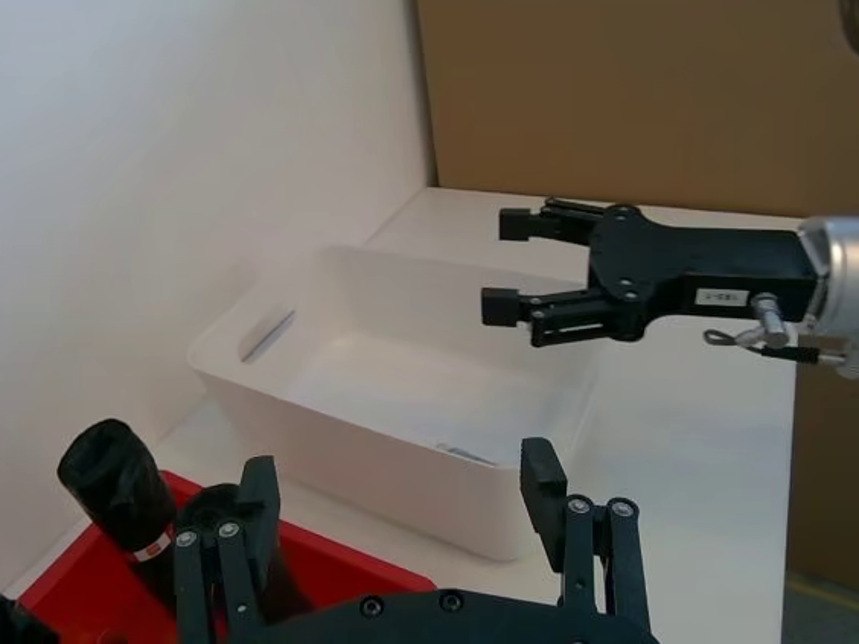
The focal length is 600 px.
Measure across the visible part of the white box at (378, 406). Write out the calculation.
Physical size ≈ 21.1 cm
Opposite edges: (343, 496), (437, 261)
Size in pixels = √((437 − 343)² + (496 − 261)²) = 253 px
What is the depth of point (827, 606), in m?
0.959
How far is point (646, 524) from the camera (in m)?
0.419
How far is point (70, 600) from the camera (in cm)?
38.3
